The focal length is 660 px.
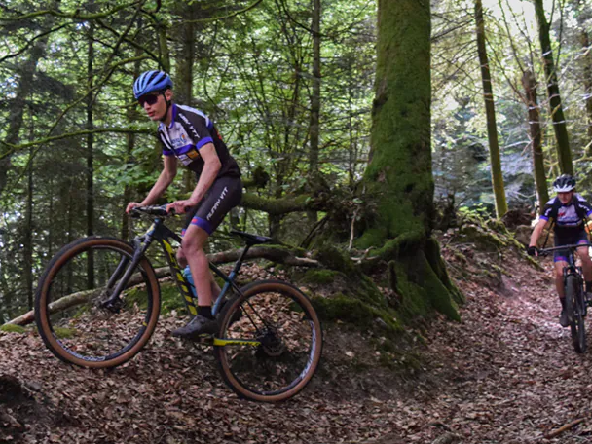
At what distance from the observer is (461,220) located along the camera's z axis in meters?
14.8

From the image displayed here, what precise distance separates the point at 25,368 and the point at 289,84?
29.1 feet

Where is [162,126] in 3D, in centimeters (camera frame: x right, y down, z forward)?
(-107, -77, 516)

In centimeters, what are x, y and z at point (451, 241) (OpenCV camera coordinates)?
(319, 38, 1429)

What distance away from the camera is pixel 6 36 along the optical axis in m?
13.6

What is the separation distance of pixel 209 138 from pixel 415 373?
11.8 feet

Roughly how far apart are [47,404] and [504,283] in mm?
11021

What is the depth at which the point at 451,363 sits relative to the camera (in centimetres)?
789

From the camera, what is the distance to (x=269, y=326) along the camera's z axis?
5953 millimetres

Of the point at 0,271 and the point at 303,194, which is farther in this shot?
the point at 0,271

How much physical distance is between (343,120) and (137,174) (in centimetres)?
521

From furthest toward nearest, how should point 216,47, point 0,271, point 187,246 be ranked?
1. point 0,271
2. point 216,47
3. point 187,246

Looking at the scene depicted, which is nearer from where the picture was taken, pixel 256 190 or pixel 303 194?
pixel 303 194

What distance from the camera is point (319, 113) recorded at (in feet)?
41.9

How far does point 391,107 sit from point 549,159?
20094 millimetres

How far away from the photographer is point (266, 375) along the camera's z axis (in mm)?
6062

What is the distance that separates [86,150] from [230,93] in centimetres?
375

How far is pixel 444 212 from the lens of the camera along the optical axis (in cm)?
1197

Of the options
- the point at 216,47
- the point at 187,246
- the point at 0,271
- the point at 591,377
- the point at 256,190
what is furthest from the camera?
the point at 0,271

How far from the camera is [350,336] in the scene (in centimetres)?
706

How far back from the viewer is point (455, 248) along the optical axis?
13812 mm

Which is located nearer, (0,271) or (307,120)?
(307,120)

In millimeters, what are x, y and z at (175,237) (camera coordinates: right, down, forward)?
(-1001, 120, 5432)
